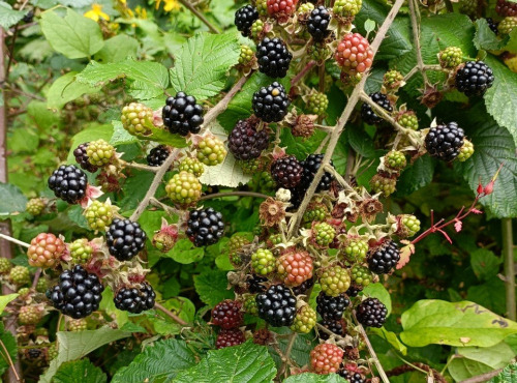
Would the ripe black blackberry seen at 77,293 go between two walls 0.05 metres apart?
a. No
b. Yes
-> b.
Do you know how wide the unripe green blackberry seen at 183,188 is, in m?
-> 0.013 metres
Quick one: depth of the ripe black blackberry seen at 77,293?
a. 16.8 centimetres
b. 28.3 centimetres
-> b.
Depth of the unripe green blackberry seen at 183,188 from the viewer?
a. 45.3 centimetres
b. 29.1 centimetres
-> b.
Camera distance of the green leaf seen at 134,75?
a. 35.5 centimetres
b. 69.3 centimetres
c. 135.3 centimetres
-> a.
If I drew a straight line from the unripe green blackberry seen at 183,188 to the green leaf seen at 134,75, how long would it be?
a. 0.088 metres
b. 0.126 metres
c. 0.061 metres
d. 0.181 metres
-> a.
